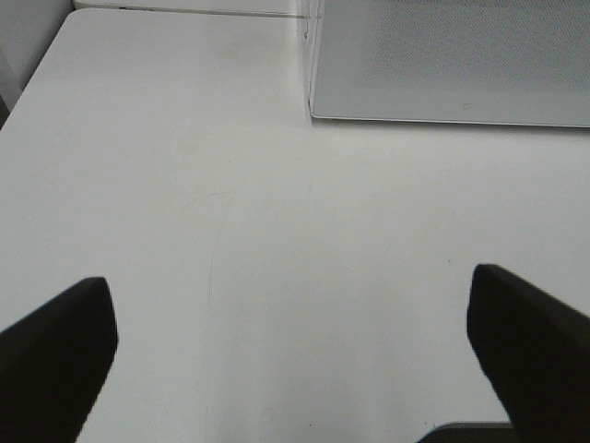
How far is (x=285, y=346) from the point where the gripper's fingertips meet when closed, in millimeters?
252

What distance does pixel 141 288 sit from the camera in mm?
385

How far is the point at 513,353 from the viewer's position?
10.2cm

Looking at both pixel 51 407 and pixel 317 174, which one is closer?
pixel 51 407

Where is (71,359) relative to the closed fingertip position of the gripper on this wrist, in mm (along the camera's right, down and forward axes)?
(-48, 3, -21)

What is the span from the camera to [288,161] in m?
0.497

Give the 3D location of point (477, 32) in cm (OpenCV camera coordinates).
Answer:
(18.3, -16.7, 45.5)

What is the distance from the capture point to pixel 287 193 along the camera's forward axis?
1.529 ft

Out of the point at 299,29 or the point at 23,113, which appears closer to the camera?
the point at 23,113

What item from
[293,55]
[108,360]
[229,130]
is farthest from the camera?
[293,55]

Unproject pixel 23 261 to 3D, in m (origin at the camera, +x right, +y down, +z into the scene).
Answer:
(-0.233, 0.052, 0.396)

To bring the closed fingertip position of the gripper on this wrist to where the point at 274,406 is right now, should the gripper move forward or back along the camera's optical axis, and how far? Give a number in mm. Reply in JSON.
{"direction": "forward", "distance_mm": 208}

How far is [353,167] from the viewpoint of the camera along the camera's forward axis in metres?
0.493

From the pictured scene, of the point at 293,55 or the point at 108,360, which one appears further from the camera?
the point at 293,55

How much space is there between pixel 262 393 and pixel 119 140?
318 mm

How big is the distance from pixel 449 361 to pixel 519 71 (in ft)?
1.039

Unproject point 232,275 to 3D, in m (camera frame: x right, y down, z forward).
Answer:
(-0.053, 0.065, 0.399)

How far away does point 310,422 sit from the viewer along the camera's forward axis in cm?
32.3

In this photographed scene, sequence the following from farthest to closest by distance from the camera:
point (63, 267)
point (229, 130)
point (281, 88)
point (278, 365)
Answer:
point (281, 88) → point (229, 130) → point (63, 267) → point (278, 365)

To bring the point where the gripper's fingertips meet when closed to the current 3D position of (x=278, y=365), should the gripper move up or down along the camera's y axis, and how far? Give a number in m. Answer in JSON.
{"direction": "down", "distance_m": 0.094}

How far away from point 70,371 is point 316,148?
0.431 metres

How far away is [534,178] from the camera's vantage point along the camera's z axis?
49.4cm

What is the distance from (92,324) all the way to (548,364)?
99 mm

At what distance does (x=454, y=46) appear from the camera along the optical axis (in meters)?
0.466

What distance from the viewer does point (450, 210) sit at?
1.505 ft

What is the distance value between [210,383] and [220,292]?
0.249 ft

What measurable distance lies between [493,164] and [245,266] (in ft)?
0.980
